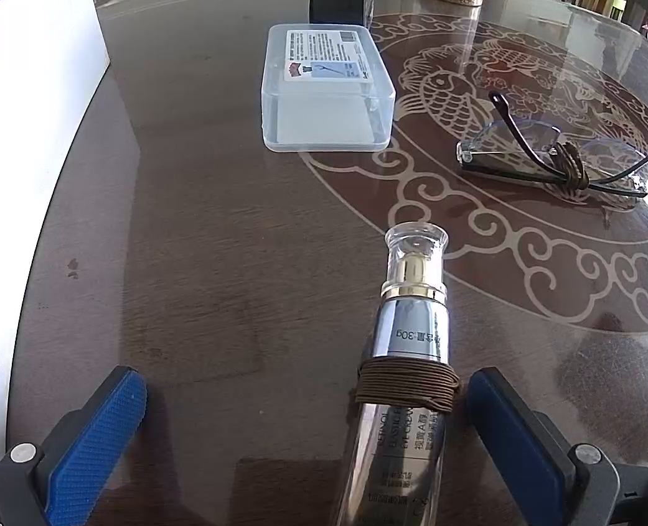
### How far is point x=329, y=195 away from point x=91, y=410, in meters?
0.126 m.

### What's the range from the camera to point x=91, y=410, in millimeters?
80 mm.

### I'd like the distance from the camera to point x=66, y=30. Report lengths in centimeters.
17.6 cm.

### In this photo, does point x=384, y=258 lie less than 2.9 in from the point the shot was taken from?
No.

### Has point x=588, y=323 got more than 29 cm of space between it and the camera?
No.

